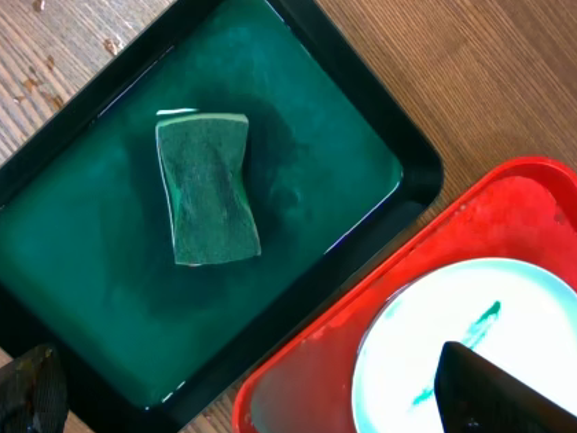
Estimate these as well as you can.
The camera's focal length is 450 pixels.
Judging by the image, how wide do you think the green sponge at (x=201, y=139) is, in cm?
Somewhere near 4.6 centimeters.
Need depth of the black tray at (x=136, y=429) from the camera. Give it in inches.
About 11.7 inches from the camera.
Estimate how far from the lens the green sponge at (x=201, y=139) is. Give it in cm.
25.8 centimeters from the camera.
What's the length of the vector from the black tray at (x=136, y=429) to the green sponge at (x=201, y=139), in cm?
~19.8 centimeters
